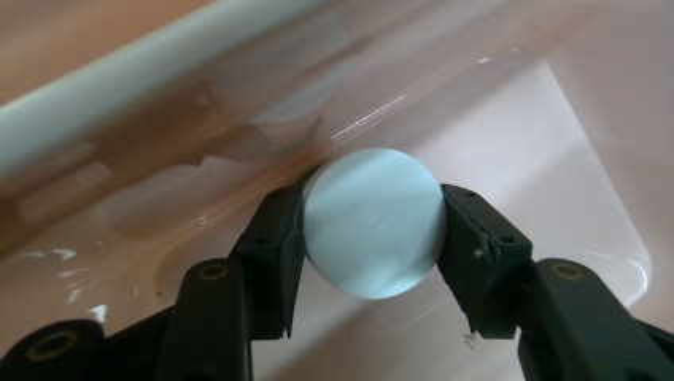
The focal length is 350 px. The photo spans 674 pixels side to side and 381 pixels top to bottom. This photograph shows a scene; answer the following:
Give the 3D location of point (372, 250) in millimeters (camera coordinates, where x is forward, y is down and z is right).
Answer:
(91, 16, 9)

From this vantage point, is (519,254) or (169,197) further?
(169,197)

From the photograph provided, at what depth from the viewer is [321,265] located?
9.0cm

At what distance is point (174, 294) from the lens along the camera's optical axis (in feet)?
0.45

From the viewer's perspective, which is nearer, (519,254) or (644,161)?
(519,254)

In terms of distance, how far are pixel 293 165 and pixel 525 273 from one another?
0.10 metres

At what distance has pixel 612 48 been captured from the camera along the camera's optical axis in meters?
0.14

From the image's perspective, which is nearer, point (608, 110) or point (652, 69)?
point (652, 69)

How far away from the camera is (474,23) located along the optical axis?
0.15 m

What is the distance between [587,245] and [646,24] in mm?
99

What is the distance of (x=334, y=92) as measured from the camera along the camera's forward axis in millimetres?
144

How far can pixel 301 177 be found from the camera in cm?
14.6

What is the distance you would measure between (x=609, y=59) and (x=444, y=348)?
0.14 metres

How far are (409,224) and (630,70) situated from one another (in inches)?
4.73

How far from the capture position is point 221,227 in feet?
0.45

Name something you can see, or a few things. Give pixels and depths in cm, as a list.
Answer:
- pale round disc (374, 221): 9.1 cm

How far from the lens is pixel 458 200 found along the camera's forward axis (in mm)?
92

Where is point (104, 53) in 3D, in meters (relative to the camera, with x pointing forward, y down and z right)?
(0.136, -0.055, -0.092)
